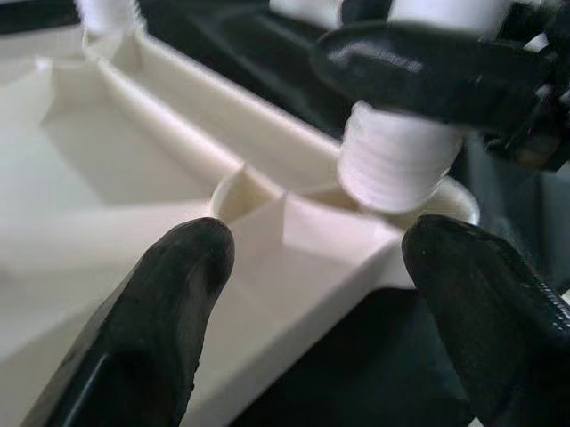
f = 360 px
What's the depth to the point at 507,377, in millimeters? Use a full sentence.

The camera is separated from the point at 507,377 by 62 millimeters.

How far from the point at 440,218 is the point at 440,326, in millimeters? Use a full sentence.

Measured in 3D, the distance from the point at 440,326 to the point at 440,218 is 27 millimeters.

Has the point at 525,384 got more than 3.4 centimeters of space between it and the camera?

Yes

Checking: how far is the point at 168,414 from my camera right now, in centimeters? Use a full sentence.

The camera sees the point at 168,414 at a depth of 6.3 centimeters.

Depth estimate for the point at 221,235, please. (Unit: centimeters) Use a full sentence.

The range from the camera to the point at 221,235 is 9.1 centimeters.

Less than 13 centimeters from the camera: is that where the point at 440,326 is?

Yes

